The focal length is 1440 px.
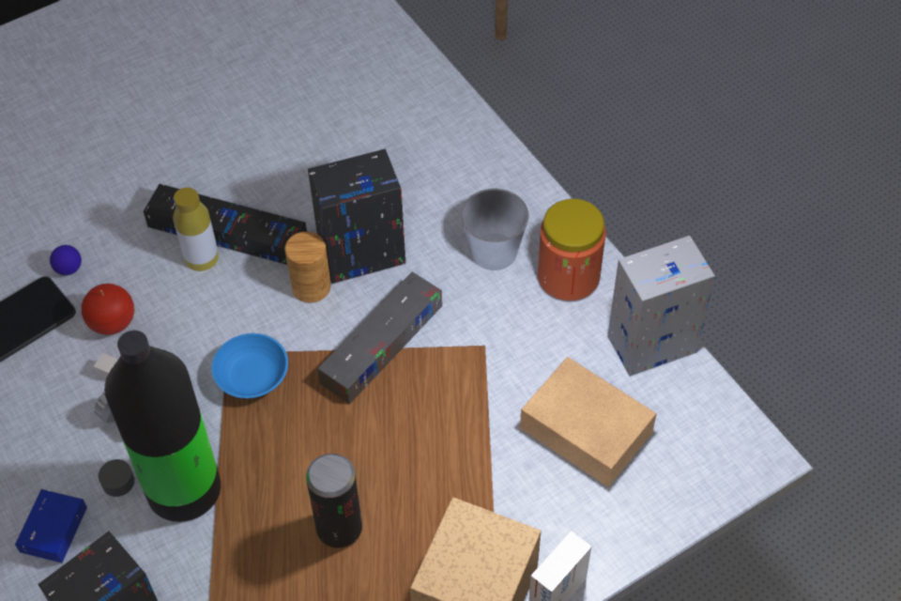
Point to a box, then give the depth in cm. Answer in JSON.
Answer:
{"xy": [358, 214], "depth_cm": 175.9}

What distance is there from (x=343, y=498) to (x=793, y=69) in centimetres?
207.6

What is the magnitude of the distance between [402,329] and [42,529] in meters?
0.480

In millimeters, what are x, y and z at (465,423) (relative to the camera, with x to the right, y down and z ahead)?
(17, 147, 1734)

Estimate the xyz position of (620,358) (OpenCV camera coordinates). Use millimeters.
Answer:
(210, 71, 1780)

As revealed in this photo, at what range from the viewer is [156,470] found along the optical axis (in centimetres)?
156.0

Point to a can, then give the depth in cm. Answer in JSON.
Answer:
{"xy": [334, 500], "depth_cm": 154.1}

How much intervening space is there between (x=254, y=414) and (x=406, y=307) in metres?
0.228

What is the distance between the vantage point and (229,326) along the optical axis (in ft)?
5.972

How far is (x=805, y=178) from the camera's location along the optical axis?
308.9cm

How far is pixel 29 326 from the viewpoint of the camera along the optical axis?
181.4 centimetres

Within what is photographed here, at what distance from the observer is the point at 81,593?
144.3cm

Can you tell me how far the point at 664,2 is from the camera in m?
3.399

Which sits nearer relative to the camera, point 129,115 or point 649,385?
point 649,385

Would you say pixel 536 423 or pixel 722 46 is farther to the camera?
pixel 722 46

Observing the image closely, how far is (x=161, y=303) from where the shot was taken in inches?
72.49

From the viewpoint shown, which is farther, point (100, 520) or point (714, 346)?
point (714, 346)

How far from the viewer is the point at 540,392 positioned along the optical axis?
1707mm

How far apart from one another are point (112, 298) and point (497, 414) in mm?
495
